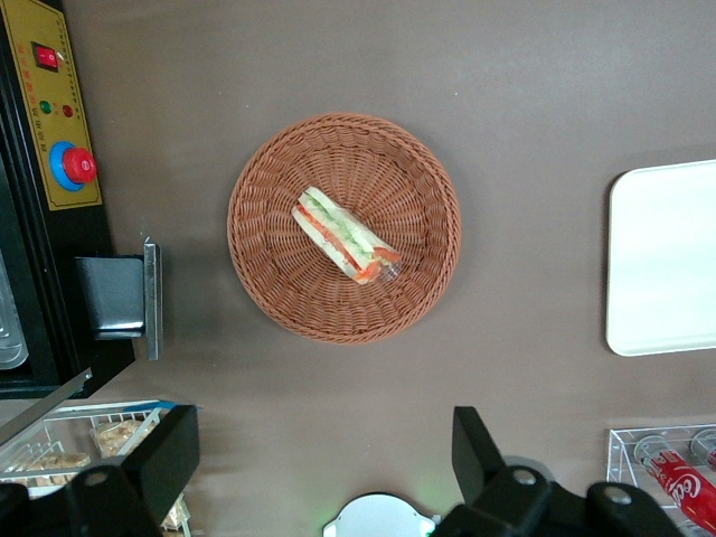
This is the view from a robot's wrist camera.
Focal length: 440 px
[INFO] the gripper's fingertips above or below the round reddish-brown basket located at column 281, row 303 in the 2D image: below
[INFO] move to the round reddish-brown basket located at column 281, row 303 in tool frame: 9 cm left, then 6 cm down, then 42 cm forward
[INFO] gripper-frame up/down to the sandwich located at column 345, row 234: 4 cm up
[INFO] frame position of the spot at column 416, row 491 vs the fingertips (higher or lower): lower
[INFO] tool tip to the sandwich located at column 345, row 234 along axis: 35 cm
